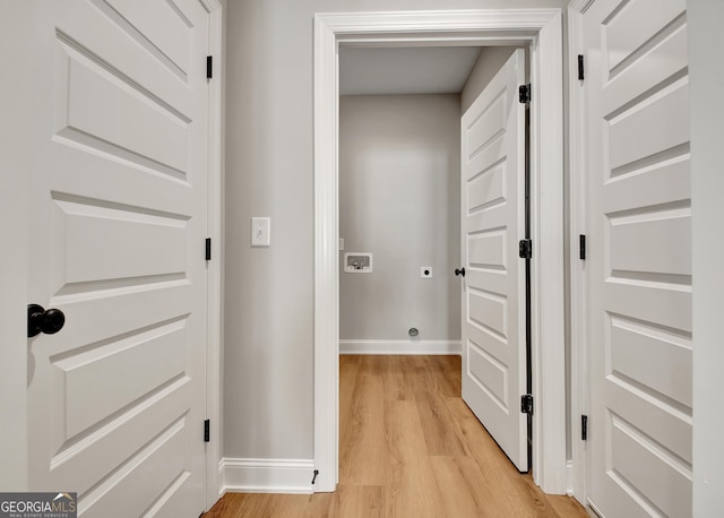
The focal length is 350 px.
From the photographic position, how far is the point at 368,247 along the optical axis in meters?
3.53

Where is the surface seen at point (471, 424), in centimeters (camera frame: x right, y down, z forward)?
(65, 99, 206)

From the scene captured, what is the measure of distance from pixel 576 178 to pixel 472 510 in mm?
1393

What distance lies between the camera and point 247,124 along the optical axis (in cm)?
152

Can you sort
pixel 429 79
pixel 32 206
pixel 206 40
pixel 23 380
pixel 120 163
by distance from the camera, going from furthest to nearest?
pixel 429 79
pixel 206 40
pixel 120 163
pixel 32 206
pixel 23 380

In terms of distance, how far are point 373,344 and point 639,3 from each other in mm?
3024

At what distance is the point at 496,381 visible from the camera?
1834 mm

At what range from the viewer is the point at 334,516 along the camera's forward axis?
1328mm

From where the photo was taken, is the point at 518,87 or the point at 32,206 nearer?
the point at 32,206

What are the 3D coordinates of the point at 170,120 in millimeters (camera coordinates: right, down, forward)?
(-630, -455, 1137)

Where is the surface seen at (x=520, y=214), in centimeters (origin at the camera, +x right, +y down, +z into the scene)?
(73, -21, 160)

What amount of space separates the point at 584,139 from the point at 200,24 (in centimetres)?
157

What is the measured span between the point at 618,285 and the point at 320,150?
124 cm

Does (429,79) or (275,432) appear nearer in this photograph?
(275,432)

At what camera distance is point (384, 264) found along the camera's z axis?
352 centimetres

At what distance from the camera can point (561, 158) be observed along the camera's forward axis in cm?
147

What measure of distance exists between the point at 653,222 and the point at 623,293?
0.26 meters

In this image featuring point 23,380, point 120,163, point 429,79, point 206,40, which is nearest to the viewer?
point 23,380

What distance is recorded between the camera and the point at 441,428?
79.4 inches

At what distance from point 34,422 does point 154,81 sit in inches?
36.7

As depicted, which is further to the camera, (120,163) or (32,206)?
(120,163)

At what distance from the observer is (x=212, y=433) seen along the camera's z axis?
1.39 meters

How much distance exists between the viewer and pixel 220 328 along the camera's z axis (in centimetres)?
146
